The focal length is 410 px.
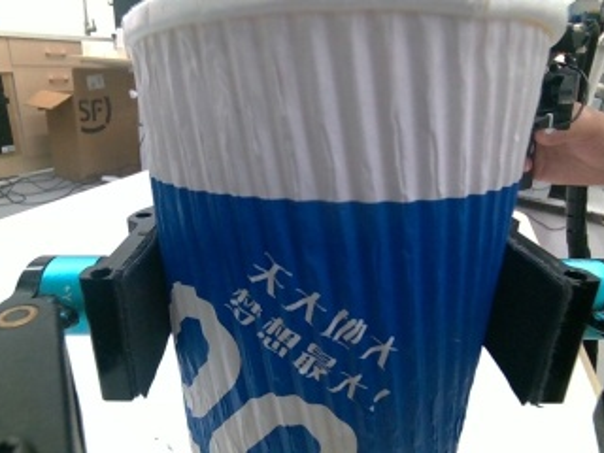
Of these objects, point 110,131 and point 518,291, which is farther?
point 110,131

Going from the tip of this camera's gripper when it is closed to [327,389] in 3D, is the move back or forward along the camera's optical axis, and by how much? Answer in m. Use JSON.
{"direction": "back", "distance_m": 0.047}

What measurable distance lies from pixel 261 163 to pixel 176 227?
0.074 feet

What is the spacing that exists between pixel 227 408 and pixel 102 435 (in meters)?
0.163

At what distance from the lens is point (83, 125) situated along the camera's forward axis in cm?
232.8

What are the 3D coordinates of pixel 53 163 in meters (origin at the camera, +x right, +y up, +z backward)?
(-1.572, 0.401, -2.498)

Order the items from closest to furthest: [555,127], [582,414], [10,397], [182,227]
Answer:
[10,397]
[182,227]
[582,414]
[555,127]

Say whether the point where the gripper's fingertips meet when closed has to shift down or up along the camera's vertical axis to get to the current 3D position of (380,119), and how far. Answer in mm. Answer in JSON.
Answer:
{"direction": "up", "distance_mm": 21}

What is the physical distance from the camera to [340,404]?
0.068 metres

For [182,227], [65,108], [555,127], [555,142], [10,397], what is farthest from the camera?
[65,108]

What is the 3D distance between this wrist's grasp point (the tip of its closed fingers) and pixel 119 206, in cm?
41.8

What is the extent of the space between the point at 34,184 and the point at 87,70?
0.740m

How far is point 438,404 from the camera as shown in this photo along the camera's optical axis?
0.074 metres

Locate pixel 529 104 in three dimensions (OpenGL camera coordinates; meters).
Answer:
(0.034, 0.018, -0.064)

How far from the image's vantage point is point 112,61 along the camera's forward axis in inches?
80.78

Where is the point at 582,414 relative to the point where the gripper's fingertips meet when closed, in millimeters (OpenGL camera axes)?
(157, -101, -129)

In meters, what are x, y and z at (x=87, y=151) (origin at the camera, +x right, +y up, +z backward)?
(-1.288, 0.449, -2.386)

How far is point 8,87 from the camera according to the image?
90.97 inches

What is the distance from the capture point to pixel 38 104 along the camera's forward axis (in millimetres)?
2260

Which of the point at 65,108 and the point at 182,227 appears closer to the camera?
the point at 182,227

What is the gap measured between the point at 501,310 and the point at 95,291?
0.256 ft

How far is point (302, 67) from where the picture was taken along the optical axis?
2.01 inches

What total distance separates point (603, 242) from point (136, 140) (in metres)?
2.822

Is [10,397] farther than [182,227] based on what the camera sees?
No

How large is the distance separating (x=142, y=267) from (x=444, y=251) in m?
0.053

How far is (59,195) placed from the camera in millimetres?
2210

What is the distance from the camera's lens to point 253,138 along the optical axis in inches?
2.19
